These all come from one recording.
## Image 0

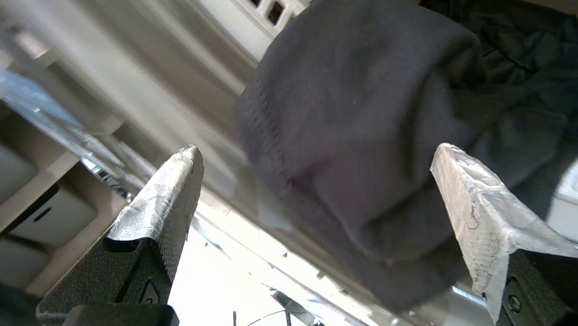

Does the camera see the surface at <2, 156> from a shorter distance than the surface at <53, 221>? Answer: yes
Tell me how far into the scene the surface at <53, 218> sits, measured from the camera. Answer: The surface at <53, 218> appears at a camera distance of 1.32 m.
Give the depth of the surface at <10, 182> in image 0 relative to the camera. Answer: The camera sees the surface at <10, 182> in image 0 at a depth of 1.15 m.
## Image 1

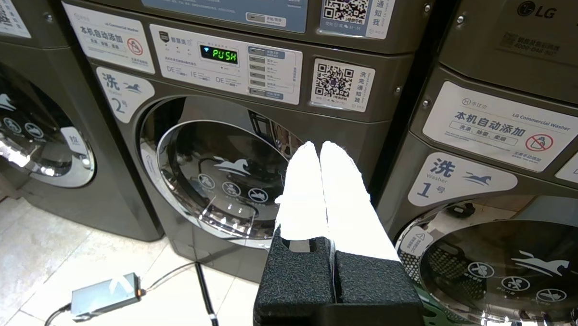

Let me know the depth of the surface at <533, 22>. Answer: Relative to the camera, the surface at <533, 22> sits at a depth of 0.37 m.
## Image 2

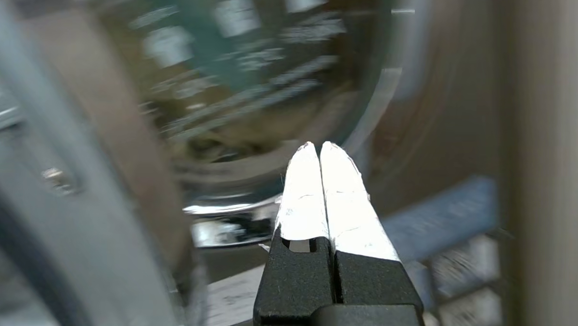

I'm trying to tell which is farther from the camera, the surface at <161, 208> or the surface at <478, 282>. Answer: Between the surface at <478, 282> and the surface at <161, 208>, the one that lies farther from the camera is the surface at <478, 282>.
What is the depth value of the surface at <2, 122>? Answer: In camera coordinates, the surface at <2, 122> has a depth of 0.32 m.
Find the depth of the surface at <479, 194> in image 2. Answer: The camera sees the surface at <479, 194> in image 2 at a depth of 0.44 m.
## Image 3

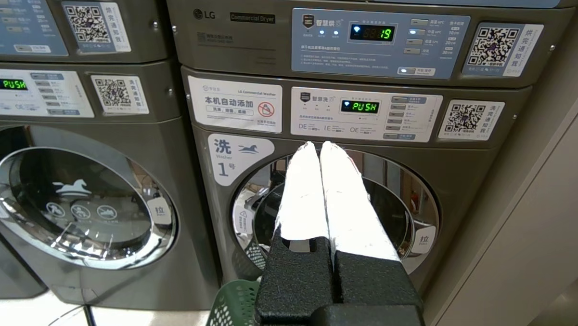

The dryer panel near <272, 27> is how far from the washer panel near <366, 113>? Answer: Measured in 3D, the distance from the washer panel near <366, 113> to the dryer panel near <272, 27> is 0.23 m.
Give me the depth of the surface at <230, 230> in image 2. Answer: In camera coordinates, the surface at <230, 230> in image 2 has a depth of 0.41 m.
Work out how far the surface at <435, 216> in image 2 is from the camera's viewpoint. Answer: The surface at <435, 216> in image 2 has a depth from the camera of 0.44 m.
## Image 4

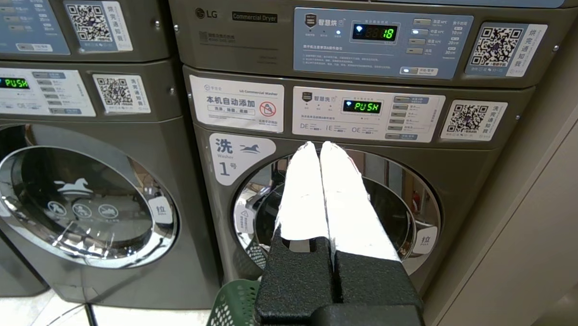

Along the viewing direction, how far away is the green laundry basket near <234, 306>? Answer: In camera coordinates, the green laundry basket near <234, 306> has a depth of 1.00 m.
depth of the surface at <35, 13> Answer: The camera sees the surface at <35, 13> at a depth of 0.55 m.
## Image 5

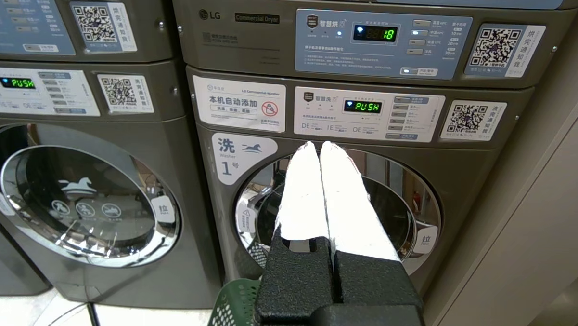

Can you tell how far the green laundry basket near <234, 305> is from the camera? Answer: The distance from the camera to the green laundry basket near <234, 305> is 0.99 m.
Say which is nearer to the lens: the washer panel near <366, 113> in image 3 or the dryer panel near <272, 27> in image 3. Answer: Of the dryer panel near <272, 27> in image 3 and the washer panel near <366, 113> in image 3, the one nearer the lens is the dryer panel.
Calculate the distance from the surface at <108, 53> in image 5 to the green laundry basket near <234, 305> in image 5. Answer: The distance of the surface at <108, 53> in image 5 from the green laundry basket near <234, 305> in image 5 is about 0.78 m.
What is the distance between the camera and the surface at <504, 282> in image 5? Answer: Looking through the camera, the surface at <504, 282> in image 5 is about 0.88 m away.
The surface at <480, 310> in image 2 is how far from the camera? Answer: Seen from the camera, the surface at <480, 310> in image 2 lies at a depth of 0.55 m.
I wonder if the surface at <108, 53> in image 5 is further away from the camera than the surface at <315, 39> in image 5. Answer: yes
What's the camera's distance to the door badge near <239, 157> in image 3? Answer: From the lens, the door badge near <239, 157> in image 3 is about 0.70 m away.
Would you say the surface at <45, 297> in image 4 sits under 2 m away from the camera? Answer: yes
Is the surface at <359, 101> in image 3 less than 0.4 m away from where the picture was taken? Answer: no
